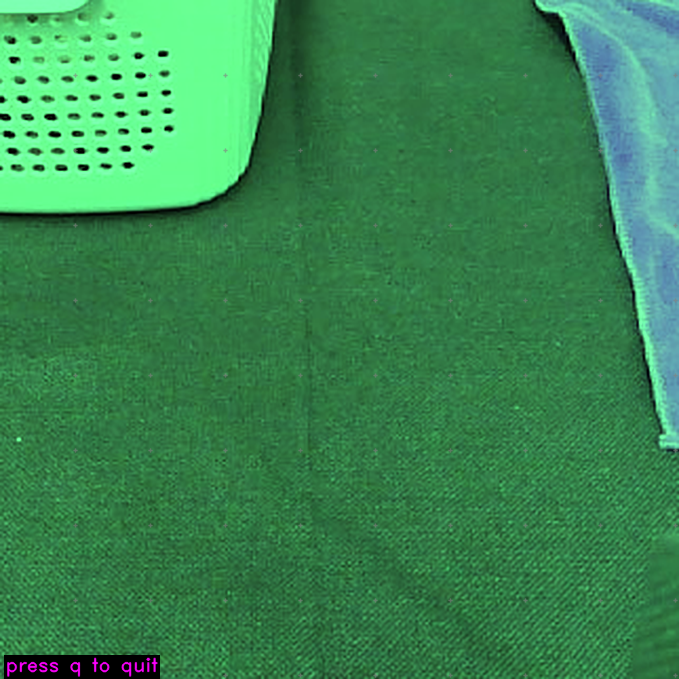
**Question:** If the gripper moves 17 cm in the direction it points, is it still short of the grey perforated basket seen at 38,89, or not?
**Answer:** yes

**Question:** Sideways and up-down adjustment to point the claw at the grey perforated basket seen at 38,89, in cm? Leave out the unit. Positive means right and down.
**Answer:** (-7.3, -1.5)

